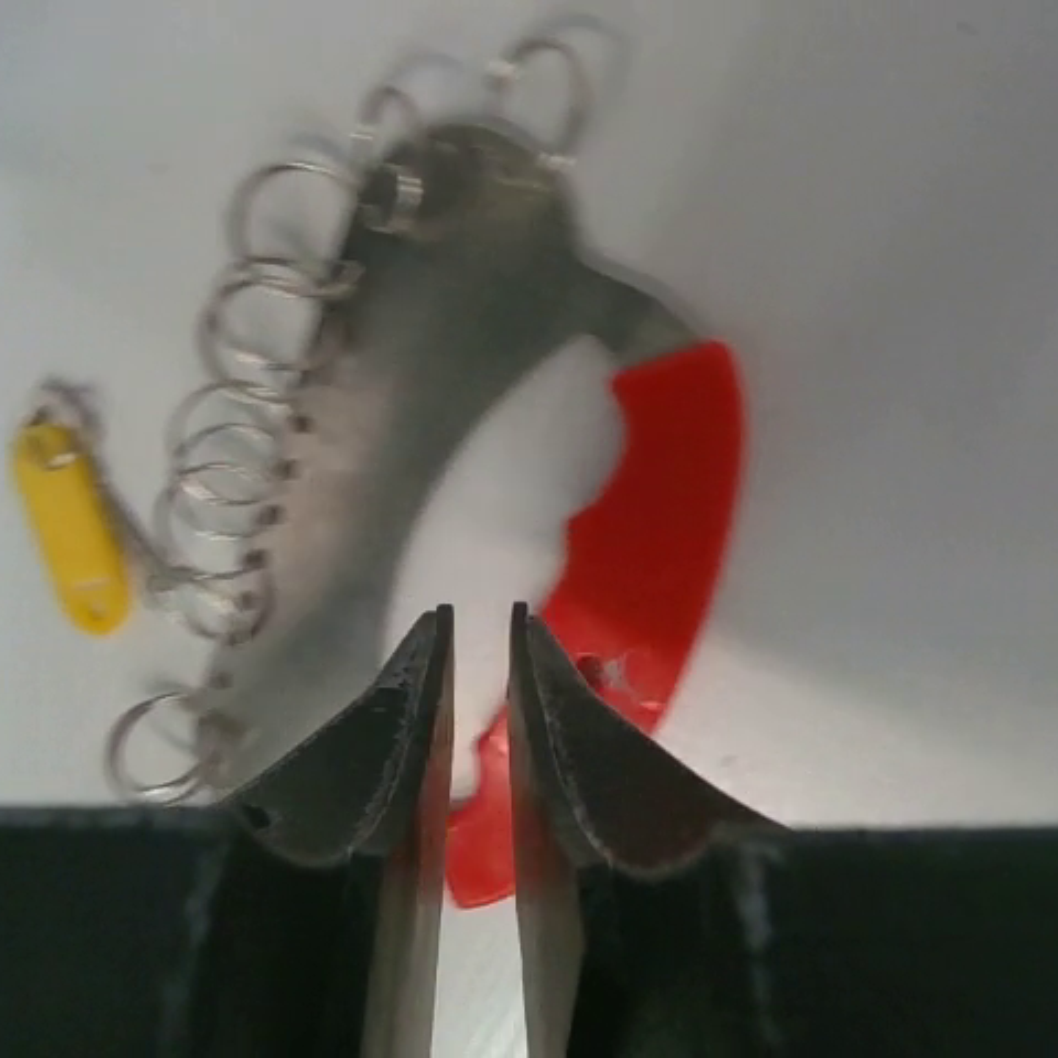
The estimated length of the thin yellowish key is 2.0 inches.
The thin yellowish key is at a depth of 8.2 inches.
